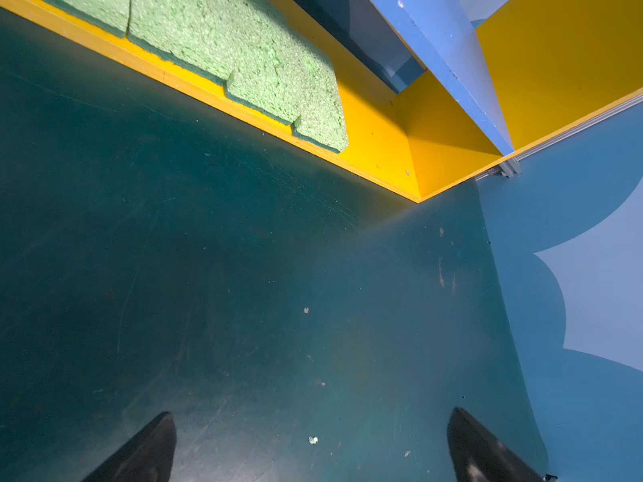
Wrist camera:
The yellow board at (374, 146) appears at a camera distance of 40 centimetres.
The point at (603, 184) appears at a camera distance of 62 centimetres.
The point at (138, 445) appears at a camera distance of 7 centimetres.
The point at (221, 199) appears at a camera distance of 22 centimetres.
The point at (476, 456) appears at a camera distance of 7 centimetres.
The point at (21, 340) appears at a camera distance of 12 centimetres.
